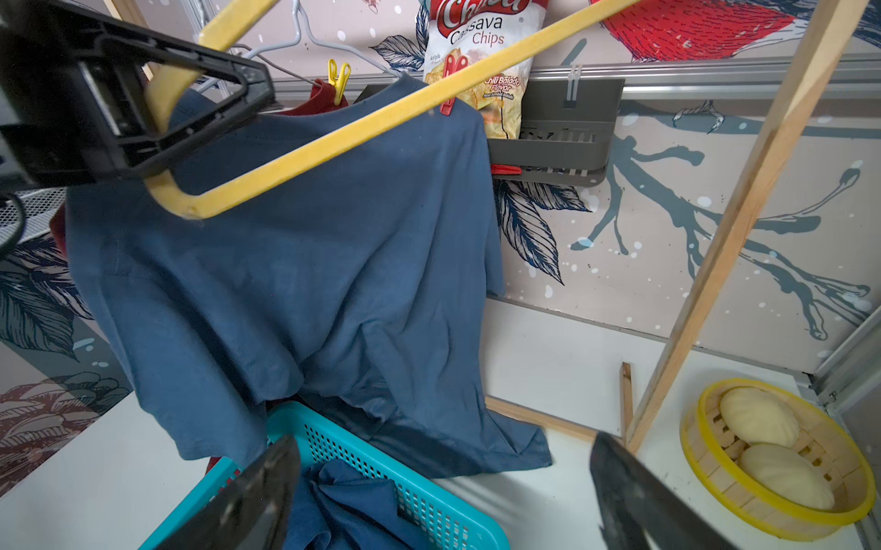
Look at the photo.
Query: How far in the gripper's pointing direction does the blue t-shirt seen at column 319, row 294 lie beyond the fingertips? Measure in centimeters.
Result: about 24.9cm
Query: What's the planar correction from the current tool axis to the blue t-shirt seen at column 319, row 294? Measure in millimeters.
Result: 146mm to the left / 97mm down
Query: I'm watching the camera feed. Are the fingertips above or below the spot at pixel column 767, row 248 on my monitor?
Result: below
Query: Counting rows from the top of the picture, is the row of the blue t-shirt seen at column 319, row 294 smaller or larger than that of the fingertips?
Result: smaller
